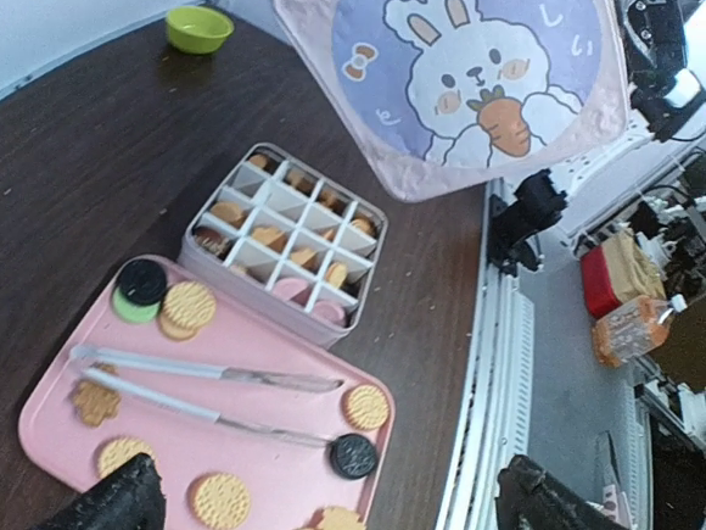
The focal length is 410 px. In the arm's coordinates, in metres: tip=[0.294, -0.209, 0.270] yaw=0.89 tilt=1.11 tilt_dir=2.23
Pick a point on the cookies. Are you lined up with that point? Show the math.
Cookies: at (220, 498)
Spot straight below the gripper: (196, 509)
Error right in the image ≈ 0.020 m
Error up in the image ≈ 0.011 m
Image right, in the arm's axes = (cos(yaw), sin(yaw)) = (cos(0.89), sin(0.89)) = (0.629, 0.777)
Image up, in the arm's axes = (-sin(yaw), cos(yaw)) = (-0.777, 0.629)
Move = error right · image right + error up · image up = 0.020 · (0.629, 0.777) + 0.011 · (-0.777, 0.629) = (0.004, 0.022) m
Goal = tip + move = (0.294, -0.209) + (0.004, 0.022) = (0.298, -0.187) m
Length of the move = √(0.004² + 0.022²) = 0.022 m
Lined up (within 0.02 m)? 0.022 ≥ 0.02, so no
